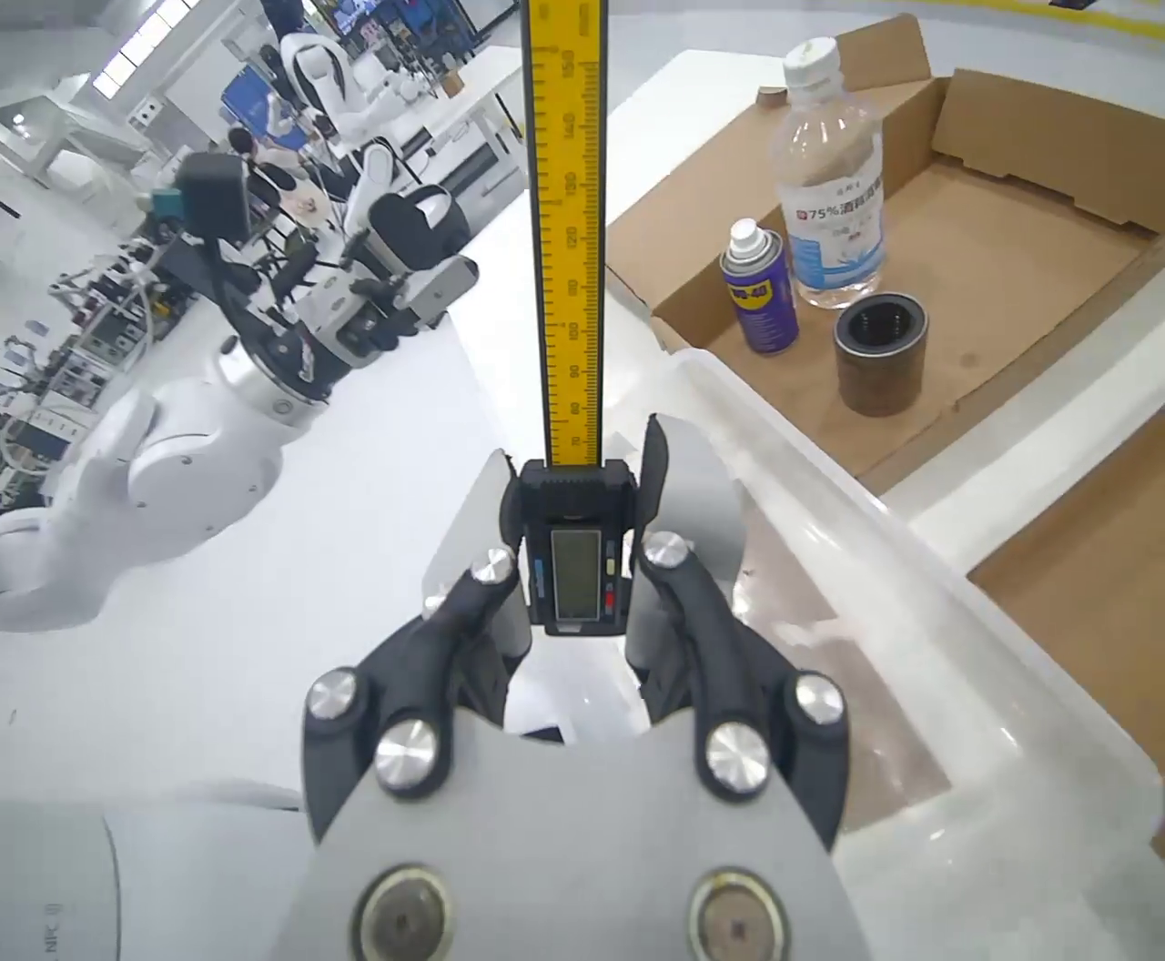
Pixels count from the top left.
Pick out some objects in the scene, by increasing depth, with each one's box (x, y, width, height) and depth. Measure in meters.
translucent plastic tray: [605, 350, 557, 608]; 0.197 m
clear plastic bottle: [773, 37, 112, 272]; 0.253 m
dark metal cylinder: [835, 293, 93, 124]; 0.280 m
blue spray can: [721, 218, 78, 136]; 0.299 m
cardboard box: [607, 15, 558, 478]; 0.307 m

